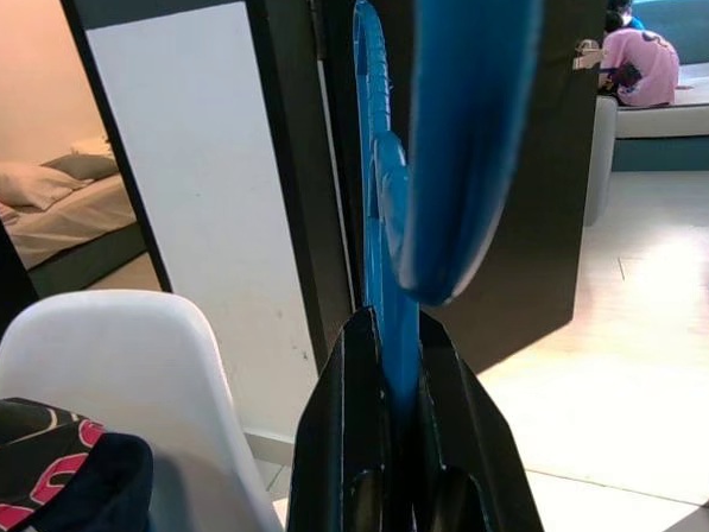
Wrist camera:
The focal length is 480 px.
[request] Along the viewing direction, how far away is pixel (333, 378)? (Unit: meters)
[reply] 0.075 meters.
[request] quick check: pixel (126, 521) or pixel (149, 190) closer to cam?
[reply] Pixel (126, 521).
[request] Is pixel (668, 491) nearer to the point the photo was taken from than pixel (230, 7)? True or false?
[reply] False.
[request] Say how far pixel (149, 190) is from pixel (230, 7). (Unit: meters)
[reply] 0.386 meters.
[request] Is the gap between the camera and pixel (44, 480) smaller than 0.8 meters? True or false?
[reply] True.
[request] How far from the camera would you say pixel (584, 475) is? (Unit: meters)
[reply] 1.079 meters.
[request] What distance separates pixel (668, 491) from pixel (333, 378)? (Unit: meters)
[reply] 1.243 meters.
